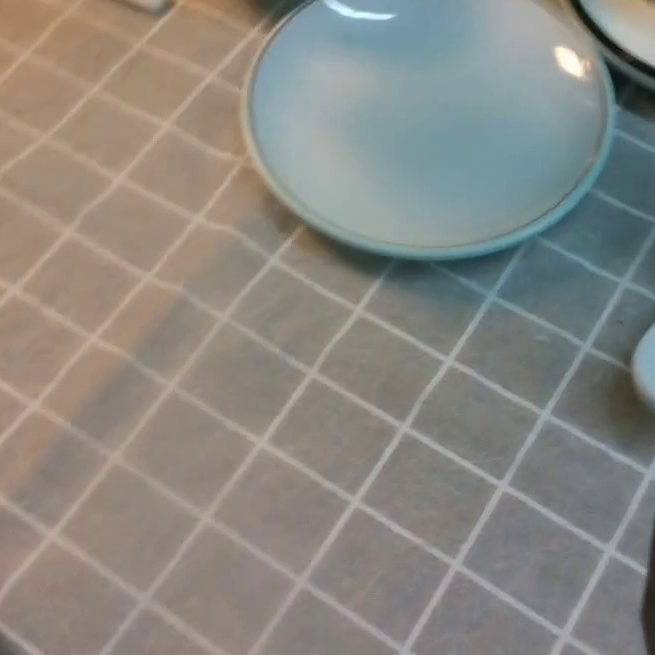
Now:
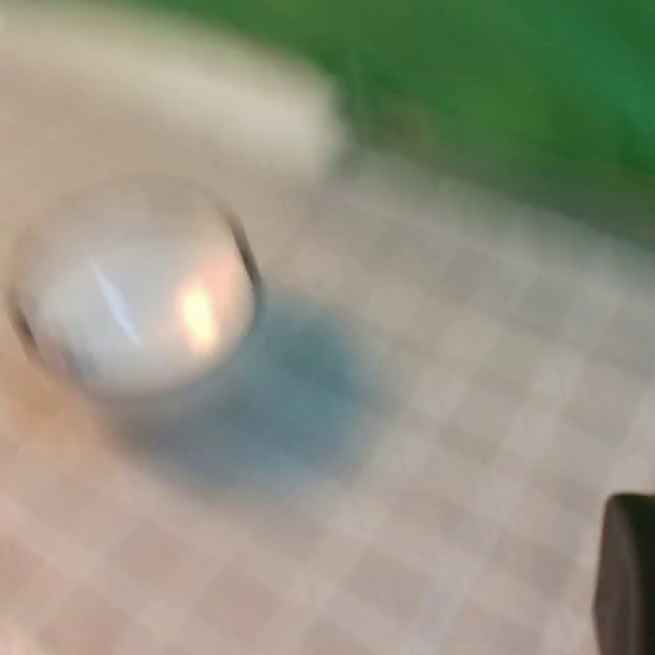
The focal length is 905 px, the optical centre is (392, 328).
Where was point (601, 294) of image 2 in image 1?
out of view
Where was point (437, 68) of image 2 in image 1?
out of view
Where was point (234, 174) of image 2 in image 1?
out of view
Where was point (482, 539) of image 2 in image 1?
out of view
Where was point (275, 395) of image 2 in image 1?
out of view
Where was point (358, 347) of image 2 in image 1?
out of view
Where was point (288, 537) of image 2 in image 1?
out of view
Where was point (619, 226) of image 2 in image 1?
out of view
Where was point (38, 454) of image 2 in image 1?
out of view
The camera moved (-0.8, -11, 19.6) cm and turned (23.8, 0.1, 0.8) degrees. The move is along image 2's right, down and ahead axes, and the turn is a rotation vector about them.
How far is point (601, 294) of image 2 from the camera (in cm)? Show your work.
Match in image 1: out of view, so can't triangulate
Depth by eye ≈ 53.5 cm
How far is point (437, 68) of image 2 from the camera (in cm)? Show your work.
Match in image 1: out of view, so can't triangulate
Depth by eye ≈ 56.4 cm
